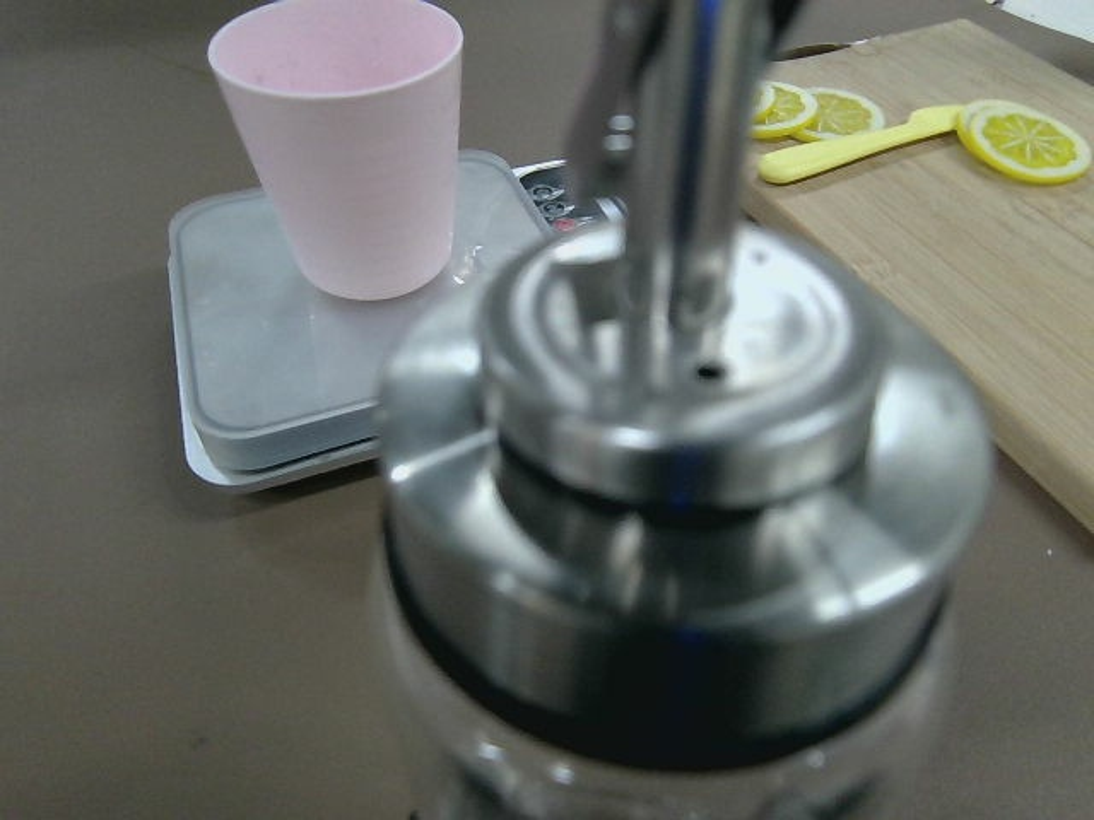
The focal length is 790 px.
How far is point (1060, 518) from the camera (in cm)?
27.2
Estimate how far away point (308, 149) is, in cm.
23.1
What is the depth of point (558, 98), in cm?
47.4
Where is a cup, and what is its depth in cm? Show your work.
Pixel: (354, 146)
Edges: (247, 150), (457, 150)
Span in the image = 457 − 247 = 210 px
Physical span ≈ 6.5 cm
Distance from the camera = focal length × physical span ÷ span in the image = 790 × 6.5 ÷ 210 = 24.5 cm
